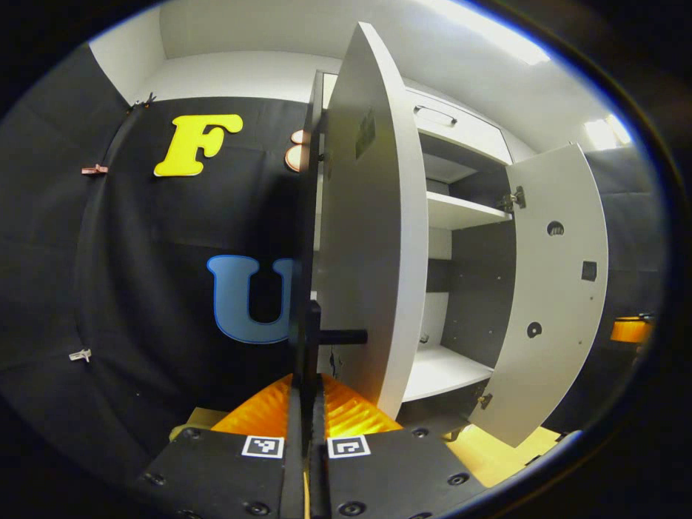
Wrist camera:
**Report the depth value at the surface at (x=189, y=409).
A: 53.1 centimetres
B: 25.0 centimetres
C: 112.7 centimetres**
A

**What distance separates the surface at (x=189, y=409) from the surface at (x=405, y=238)?
A: 92.4 centimetres
B: 54.4 centimetres
C: 32.0 centimetres**
A

**The surface at (x=288, y=226) — depth?
A: 19.4 centimetres
B: 128.5 centimetres
C: 36.4 centimetres
D: 68.4 centimetres**
D

**Of the surface at (x=272, y=346) and the surface at (x=405, y=238), which one is farther from the camera?
A: the surface at (x=272, y=346)
B: the surface at (x=405, y=238)**
A

**Taking depth into account, what's the distance between the surface at (x=165, y=340) and the surface at (x=257, y=97)?
A: 104.3 centimetres
B: 17.3 centimetres
C: 31.5 centimetres
D: 57.3 centimetres**
A

**what depth is the surface at (x=177, y=185) at
A: 38.6 centimetres
B: 26.6 centimetres
C: 56.0 centimetres**
C

**Estimate the camera's range to the surface at (x=257, y=97).
A: 66.5 centimetres
B: 679.4 centimetres
C: 144.3 centimetres
D: 313.1 centimetres**
A

